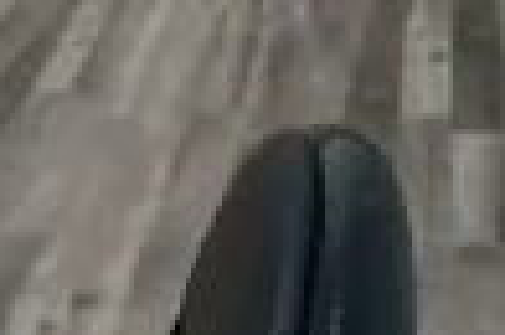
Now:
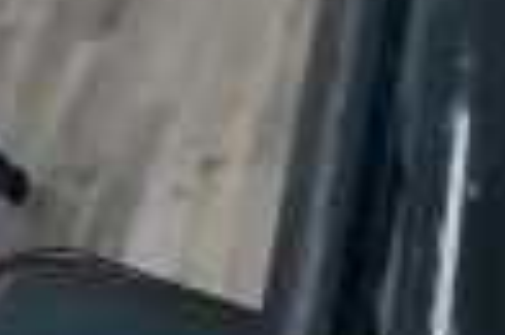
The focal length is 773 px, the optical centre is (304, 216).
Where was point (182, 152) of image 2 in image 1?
[54, 286]
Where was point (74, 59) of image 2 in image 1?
out of view
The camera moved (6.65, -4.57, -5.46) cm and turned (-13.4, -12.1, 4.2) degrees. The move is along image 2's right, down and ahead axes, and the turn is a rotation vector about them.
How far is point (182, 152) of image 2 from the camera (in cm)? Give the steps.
Match in image 1: (54, 286)
Lens distortion: too large to triangulate
Estimated depth ≈ 130.9 cm
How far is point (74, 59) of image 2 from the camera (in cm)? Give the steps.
Match in image 1: out of view, so can't triangulate
Estimated depth ≈ 153.8 cm
